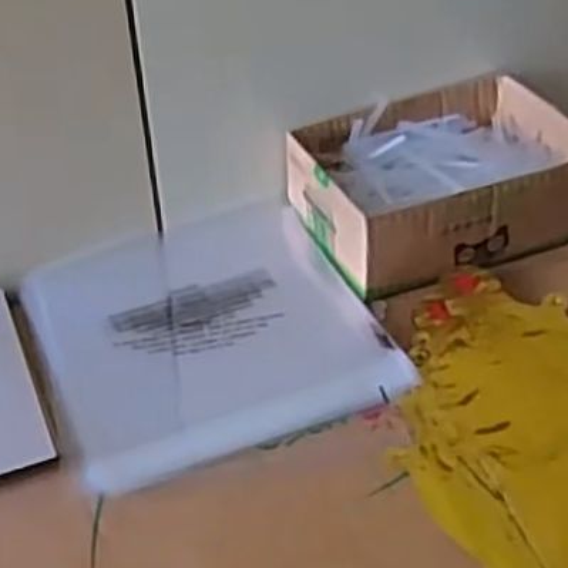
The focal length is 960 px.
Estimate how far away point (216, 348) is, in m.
0.639
